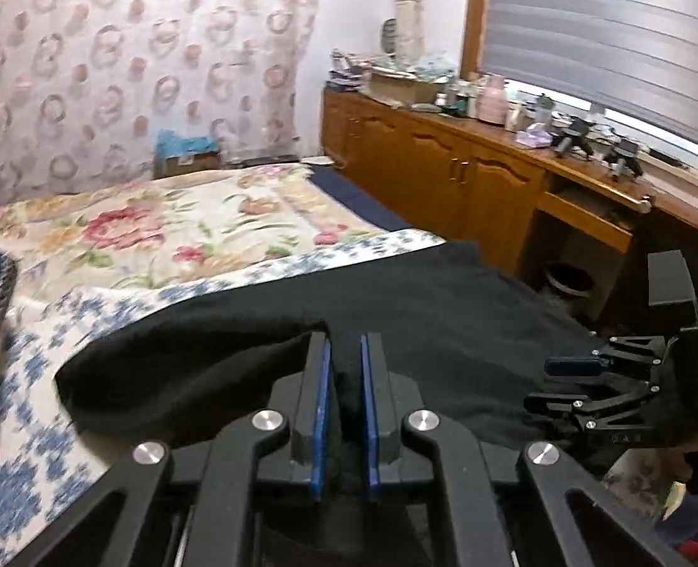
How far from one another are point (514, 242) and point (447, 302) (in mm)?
1153

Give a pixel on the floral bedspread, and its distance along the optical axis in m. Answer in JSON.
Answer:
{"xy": [164, 230], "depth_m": 1.046}

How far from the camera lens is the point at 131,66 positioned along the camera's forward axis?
1.494 metres

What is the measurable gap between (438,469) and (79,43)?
6.968 ft

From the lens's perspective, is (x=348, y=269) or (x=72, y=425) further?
(x=348, y=269)

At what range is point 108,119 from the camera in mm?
1564

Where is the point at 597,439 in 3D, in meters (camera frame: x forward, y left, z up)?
(0.216, -0.173, -0.115)

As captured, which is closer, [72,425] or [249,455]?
[249,455]

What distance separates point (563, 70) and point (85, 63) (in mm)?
2308

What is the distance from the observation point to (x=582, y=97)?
54.36 inches

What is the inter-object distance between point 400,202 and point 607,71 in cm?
122.7

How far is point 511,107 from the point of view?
1.519 metres

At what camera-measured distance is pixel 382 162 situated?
1.948 metres

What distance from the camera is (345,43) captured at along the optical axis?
6.836 ft

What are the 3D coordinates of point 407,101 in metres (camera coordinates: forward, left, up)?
(1.701, -0.283, 0.867)

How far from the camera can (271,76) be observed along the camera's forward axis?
6.302 ft

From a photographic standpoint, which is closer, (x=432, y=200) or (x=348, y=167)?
(x=432, y=200)

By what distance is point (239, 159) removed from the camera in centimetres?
208.4
